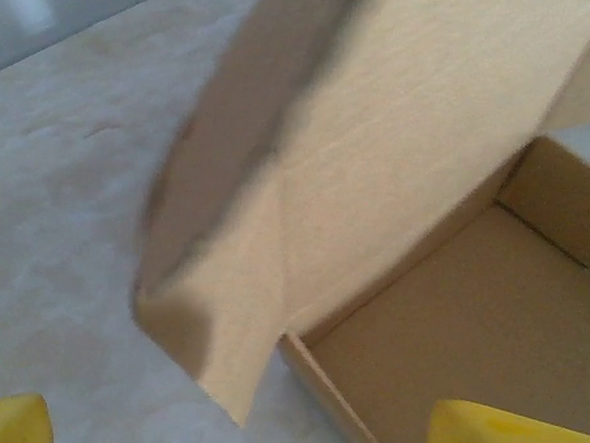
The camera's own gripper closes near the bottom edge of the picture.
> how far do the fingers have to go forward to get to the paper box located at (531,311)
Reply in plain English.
Projected onto the approach axis, the distance from the fingertips to the paper box located at (531,311) comes to 14.0 centimeters.
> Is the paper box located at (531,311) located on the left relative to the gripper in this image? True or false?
False
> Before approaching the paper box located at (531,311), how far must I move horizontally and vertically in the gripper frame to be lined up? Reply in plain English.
The in-plane displacement from the gripper axis to the paper box located at (531,311) amounts to 14.4 centimeters right and 7.0 centimeters down.
